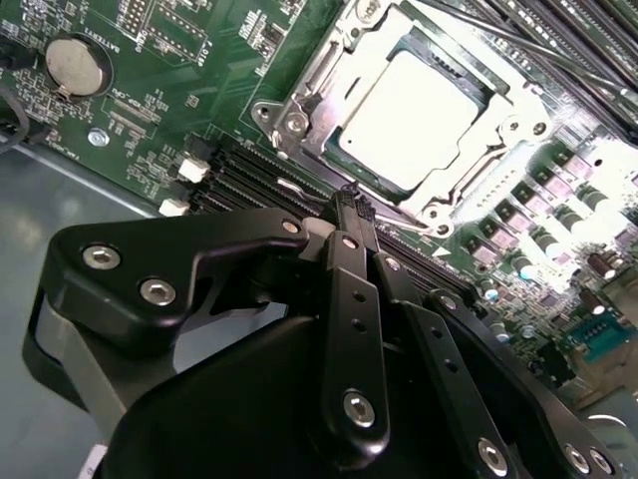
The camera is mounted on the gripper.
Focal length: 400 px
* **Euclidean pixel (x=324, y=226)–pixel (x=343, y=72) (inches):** 2.2
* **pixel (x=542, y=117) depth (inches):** 6.0
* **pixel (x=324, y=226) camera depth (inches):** 5.2
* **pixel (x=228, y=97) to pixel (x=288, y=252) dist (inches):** 3.1
